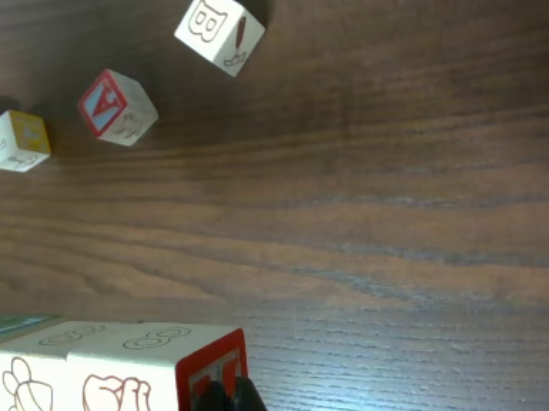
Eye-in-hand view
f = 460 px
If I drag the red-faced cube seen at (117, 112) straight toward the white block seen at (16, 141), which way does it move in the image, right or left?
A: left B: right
A
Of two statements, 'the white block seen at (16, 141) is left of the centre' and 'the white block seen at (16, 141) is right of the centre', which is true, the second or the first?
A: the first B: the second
A
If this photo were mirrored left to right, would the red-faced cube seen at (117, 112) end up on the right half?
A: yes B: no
A
